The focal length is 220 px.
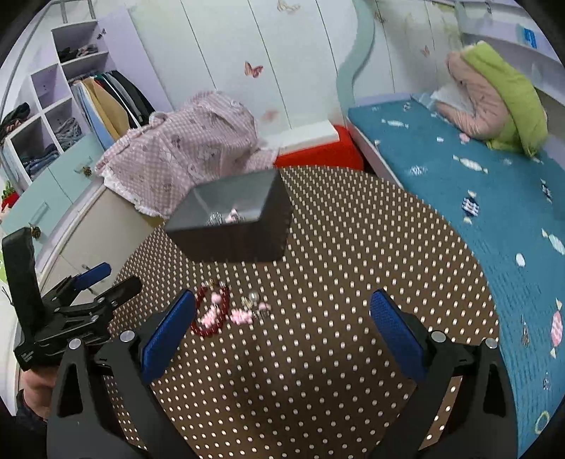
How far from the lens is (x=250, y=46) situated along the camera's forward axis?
98.7 cm

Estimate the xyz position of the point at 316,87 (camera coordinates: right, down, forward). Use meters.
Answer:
(0.225, -0.937, 1.193)

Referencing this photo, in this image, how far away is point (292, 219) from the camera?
0.292m

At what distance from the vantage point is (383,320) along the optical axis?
0.091 metres

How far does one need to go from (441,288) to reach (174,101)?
1.670 metres

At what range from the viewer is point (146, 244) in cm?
37.5

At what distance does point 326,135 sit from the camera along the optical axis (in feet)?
3.811

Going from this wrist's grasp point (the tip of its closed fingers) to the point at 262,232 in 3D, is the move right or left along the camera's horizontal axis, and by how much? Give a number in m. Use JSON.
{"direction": "left", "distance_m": 0.020}

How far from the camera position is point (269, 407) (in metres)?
0.139

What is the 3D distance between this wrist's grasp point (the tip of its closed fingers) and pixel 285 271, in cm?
10.7

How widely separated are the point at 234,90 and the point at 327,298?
57.34 inches

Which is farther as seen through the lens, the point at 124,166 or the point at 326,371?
the point at 124,166

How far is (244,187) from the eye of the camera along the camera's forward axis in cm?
29.2

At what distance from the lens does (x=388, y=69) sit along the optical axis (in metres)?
1.031

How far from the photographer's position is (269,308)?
20.9 centimetres

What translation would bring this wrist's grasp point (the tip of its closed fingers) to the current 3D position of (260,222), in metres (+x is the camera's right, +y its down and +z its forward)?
(-0.021, -0.044, 0.078)

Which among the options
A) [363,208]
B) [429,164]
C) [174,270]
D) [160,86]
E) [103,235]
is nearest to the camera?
[363,208]

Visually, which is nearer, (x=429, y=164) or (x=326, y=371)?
(x=326, y=371)

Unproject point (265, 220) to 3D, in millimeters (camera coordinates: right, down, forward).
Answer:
(-17, -9, 212)

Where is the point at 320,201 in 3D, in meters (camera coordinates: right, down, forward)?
(0.053, -0.040, 0.299)

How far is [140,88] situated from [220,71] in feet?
1.891

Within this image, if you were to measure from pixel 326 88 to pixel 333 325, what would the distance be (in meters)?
1.459

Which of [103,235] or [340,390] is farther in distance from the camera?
[103,235]

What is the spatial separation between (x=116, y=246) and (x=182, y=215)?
864 mm

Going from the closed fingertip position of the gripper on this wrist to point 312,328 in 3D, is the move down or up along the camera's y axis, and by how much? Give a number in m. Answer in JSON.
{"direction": "down", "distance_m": 0.052}

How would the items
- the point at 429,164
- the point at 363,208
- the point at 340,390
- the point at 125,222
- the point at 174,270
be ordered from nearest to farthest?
the point at 340,390, the point at 363,208, the point at 174,270, the point at 429,164, the point at 125,222

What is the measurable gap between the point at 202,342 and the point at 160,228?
282 millimetres
